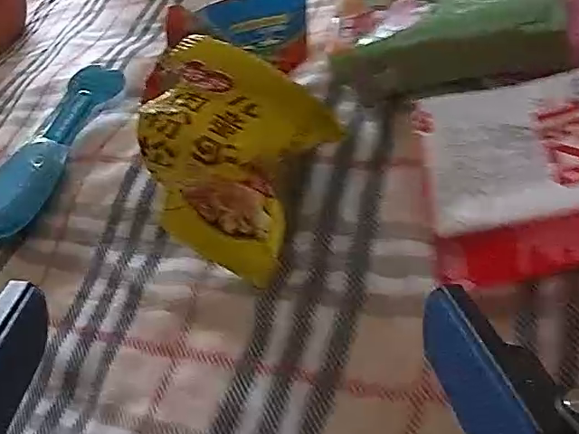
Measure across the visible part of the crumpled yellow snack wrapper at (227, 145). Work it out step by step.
True size: about 6.8 cm
Edge pixels: (181, 244), (266, 63)
Size in the image = sqrt((266 - 181)^2 + (244 - 63)^2) = 200 px
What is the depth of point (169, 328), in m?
0.173
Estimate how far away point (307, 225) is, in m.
0.178
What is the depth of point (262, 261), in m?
0.173
